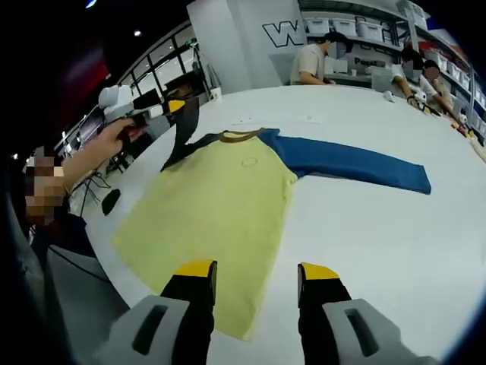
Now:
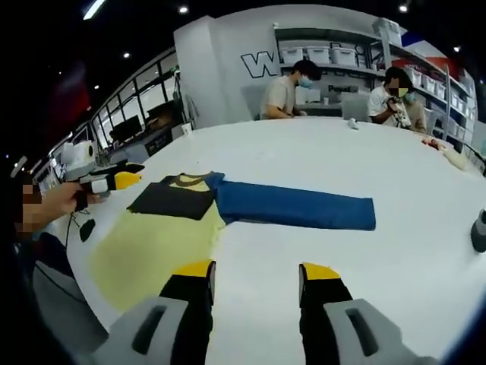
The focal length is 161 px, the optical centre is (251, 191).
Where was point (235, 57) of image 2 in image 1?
[256, 26]
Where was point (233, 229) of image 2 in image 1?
[305, 183]
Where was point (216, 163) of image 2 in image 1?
[262, 120]
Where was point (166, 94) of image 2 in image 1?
[184, 66]
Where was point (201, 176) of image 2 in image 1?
[250, 132]
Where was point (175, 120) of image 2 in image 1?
[197, 90]
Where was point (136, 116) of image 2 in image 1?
[153, 90]
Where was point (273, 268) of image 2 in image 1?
[359, 224]
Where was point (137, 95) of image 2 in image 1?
[151, 71]
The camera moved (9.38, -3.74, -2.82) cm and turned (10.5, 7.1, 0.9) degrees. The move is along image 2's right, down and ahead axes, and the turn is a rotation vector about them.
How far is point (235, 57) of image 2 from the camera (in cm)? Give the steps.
In image 1: (256, 26)
Lens distortion: too large to triangulate
Depth ≈ 195.4 cm
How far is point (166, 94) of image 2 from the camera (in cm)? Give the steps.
In image 1: (184, 66)
Lens distortion: too large to triangulate
Depth ≈ 292.5 cm
